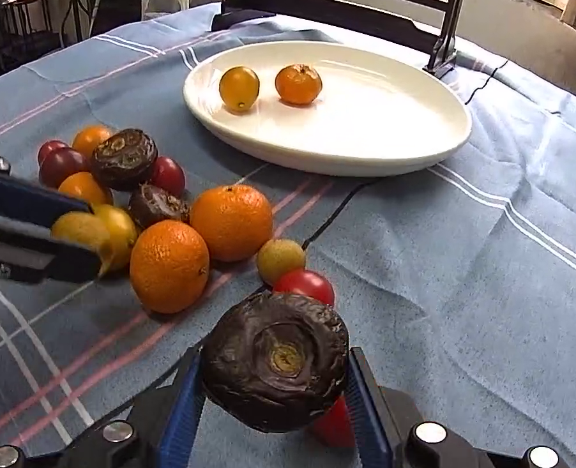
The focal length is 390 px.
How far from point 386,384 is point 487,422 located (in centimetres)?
5.6

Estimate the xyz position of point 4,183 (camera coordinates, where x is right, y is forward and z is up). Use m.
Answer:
(-0.114, 0.128, 0.022)

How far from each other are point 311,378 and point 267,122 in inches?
10.21

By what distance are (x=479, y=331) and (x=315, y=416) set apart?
135 mm

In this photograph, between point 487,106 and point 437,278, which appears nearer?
point 437,278

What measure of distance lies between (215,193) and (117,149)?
0.067 metres

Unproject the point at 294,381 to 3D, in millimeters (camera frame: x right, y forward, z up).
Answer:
(2, 103, -41)

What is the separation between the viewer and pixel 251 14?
0.607 metres

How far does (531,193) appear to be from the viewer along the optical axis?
301mm

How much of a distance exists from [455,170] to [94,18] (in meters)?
1.972

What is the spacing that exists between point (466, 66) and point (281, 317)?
58.4 cm

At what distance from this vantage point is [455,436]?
71 mm

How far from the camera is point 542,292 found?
0.219 m

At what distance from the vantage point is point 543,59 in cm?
87.0

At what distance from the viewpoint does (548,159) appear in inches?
13.84

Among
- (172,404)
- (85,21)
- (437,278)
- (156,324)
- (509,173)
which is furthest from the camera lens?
(85,21)

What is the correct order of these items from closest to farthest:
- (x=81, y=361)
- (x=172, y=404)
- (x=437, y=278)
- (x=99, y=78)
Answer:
(x=172, y=404), (x=81, y=361), (x=437, y=278), (x=99, y=78)

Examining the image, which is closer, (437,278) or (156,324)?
(156,324)

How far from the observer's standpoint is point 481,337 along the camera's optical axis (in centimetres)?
19.3

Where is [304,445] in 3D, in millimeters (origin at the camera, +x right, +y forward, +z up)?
(8, 147, -88)

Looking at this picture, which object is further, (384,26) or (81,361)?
(384,26)

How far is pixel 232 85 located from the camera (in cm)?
32.0

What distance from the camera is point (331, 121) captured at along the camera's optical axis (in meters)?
0.335
